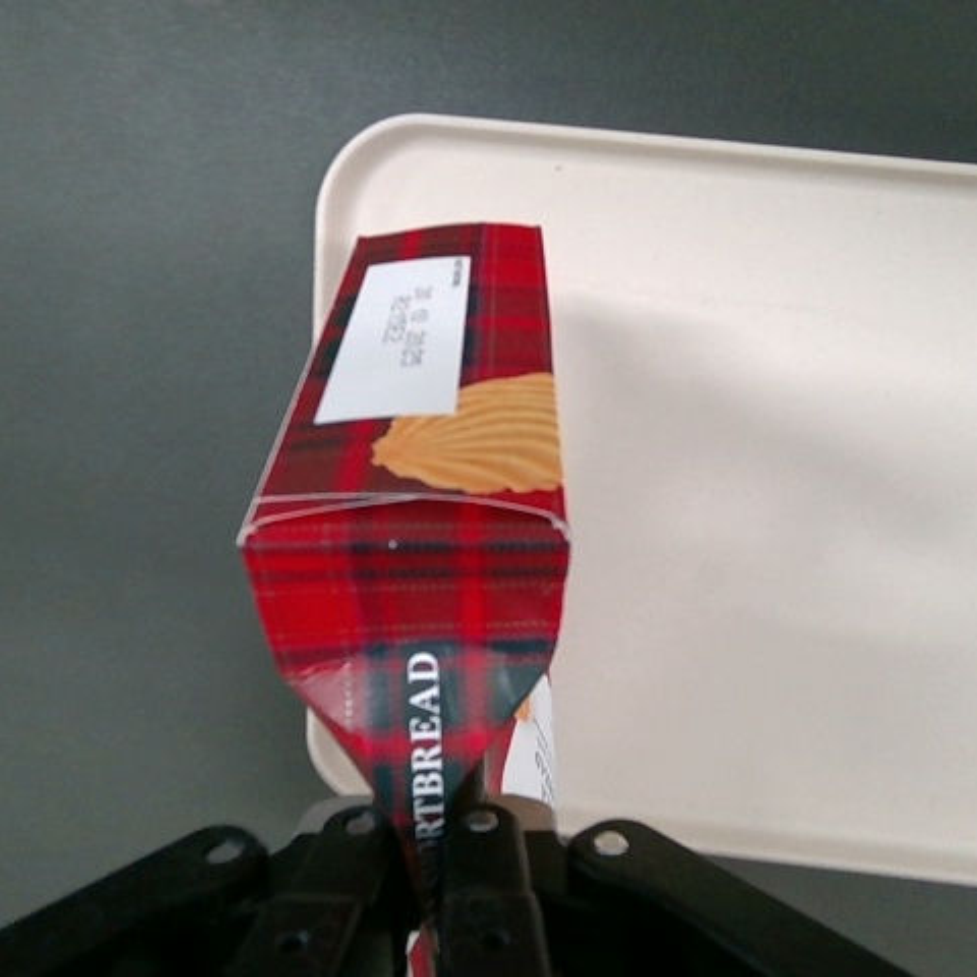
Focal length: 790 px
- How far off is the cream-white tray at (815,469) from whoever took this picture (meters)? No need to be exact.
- 0.29 meters.
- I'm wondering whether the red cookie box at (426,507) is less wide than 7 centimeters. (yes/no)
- Yes.
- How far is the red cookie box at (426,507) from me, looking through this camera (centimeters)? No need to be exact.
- The depth is 10 centimeters.
